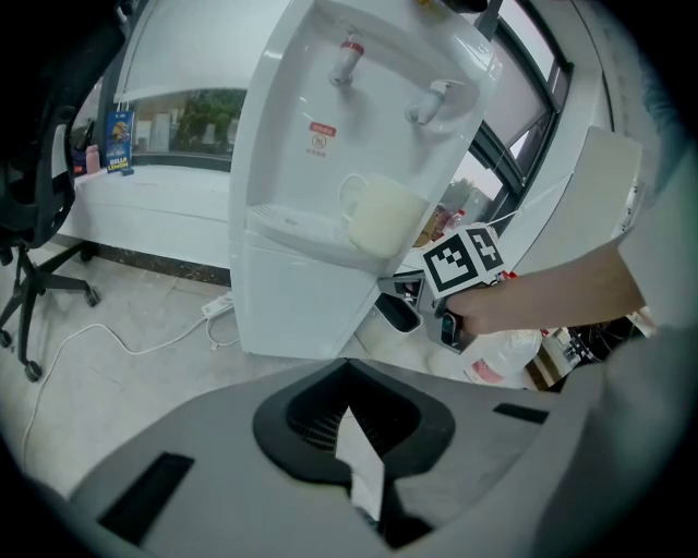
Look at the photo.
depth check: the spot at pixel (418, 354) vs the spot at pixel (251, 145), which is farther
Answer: spot at pixel (418, 354)
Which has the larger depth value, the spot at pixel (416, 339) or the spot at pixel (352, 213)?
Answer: spot at pixel (416, 339)
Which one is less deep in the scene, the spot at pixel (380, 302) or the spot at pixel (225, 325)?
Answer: spot at pixel (225, 325)
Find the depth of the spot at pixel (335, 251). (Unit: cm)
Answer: 22.6
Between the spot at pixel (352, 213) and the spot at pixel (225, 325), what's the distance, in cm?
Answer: 55.2
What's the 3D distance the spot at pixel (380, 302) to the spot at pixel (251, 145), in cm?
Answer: 66.8
